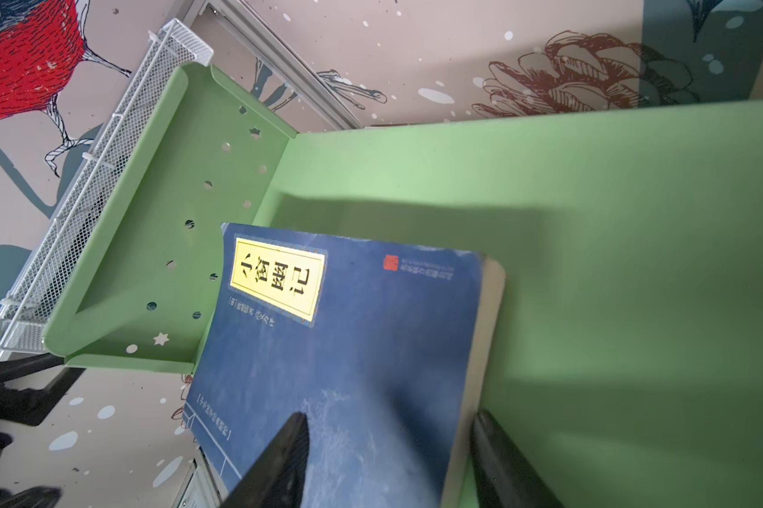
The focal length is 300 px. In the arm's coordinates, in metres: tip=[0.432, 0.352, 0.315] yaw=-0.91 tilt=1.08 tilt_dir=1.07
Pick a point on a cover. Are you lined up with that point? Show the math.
Cover: pixel (349, 326)
Going straight down, the gripper lands at: (406, 425)
Error right in the picture ≈ -0.026 m
Error up in the picture ≈ 0.035 m
Picture right, in the arm's axes = (cos(yaw), sin(yaw)) = (cos(-0.91), sin(-0.91)) = (0.614, -0.790)
Picture up, in the arm's axes = (-sin(yaw), cos(yaw)) = (0.790, 0.614)
Move = error right × picture right + error up × picture up = -0.026 × (0.614, -0.790) + 0.035 × (0.790, 0.614) = (0.012, 0.042) m
New position = tip + move = (0.432, 0.352) + (0.012, 0.042) = (0.444, 0.394) m
Length of the move = √(0.012² + 0.042²) = 0.044 m
Lined up (within 0.02 m)? 0.044 ≥ 0.02, so no
